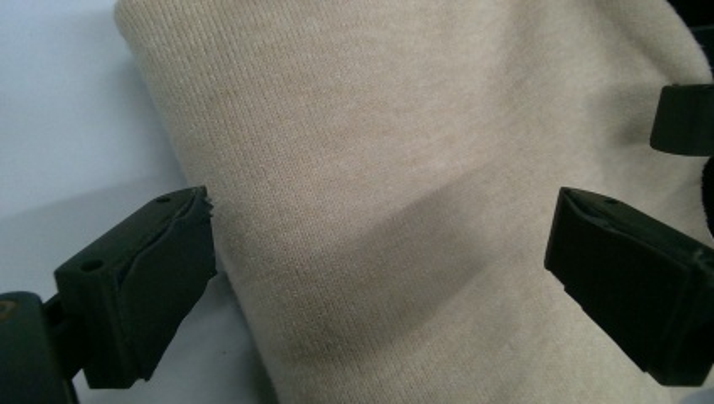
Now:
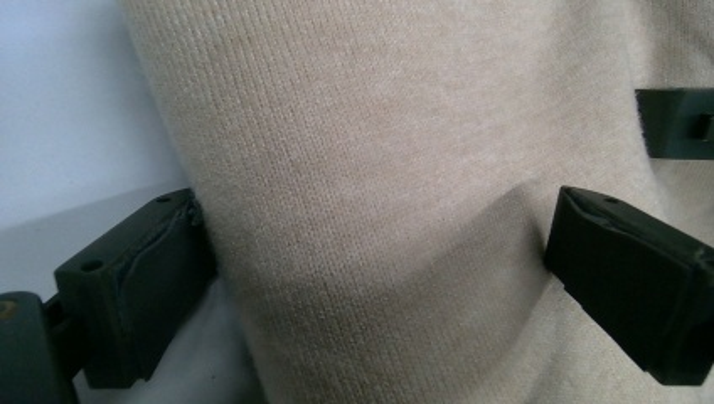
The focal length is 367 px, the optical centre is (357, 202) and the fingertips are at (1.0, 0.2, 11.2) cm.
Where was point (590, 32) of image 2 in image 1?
[534, 50]
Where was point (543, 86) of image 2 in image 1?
[492, 99]
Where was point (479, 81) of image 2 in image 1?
[428, 102]
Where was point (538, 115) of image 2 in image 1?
[487, 124]
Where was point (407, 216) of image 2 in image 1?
[360, 218]
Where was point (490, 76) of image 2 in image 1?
[440, 96]
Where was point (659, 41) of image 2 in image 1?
[608, 47]
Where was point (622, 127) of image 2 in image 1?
[562, 130]
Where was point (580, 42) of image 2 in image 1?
[525, 59]
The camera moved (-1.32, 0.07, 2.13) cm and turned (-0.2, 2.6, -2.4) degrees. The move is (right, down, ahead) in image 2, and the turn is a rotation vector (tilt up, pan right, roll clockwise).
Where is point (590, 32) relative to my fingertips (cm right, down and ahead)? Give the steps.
Same point in image 1: (534, 50)
Lens distortion: small
Corrected for the turn = (534, 50) rotated by (0.2, -2.6, 2.4) degrees = (520, 59)
Shift in x = 520 − 590 = -70 px
Pixels from centre = 520 − 357 = 163 px
Depth = (focal length × move right − pixels from centre × move ahead) ÷ shift = (367 × (-1.32) − 163 × 2.13) ÷ (-70) = (-484.44 − 347.19) ÷ (-70) = -831.63 ÷ (-70) = 11.9 cm
Right of the camera ≈ 7.7 cm
Down from the camera ≈ -5.6 cm
From the fingertips = (right, down, depth) − fingertips = (7.7, -5.6, 11.9) − (1.0, 0.2, 11.2) = (6.7, -5.8, 0.7) cm
Between the fingers? no
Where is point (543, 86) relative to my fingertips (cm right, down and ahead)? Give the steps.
Same point in image 1: (492, 99)
Lens distortion: small
Corrected for the turn = (492, 99) rotated by (0.2, -2.6, 2.4) degrees = (478, 105)
Shift in x = 478 − 543 = -65 px
Pixels from centre = 478 − 357 = 121 px
Depth = (focal length × move right − pixels from centre × move ahead) ÷ shift = (367 × (-1.32) − 121 × 2.13) ÷ (-65) = (-484.44 − 257.73) ÷ (-65) = -742.17 ÷ (-65) = 11.4 cm
Right of the camera = (x − centre x) × depth ÷ focal length = (543 − 357) × 11.4 ÷ 367 = 5.8 cm
Down from the camera = (y − centre y) × depth ÷ focal length = (86 − 202) × 11.4 ÷ 367 = -3.6 cm
From the fingertips = (right, down, depth) − fingertips = (5.8, -3.6, 11.4) − (1.0, 0.2, 11.2) = (4.8, -3.8, 0.2) cm
Between the fingers? no
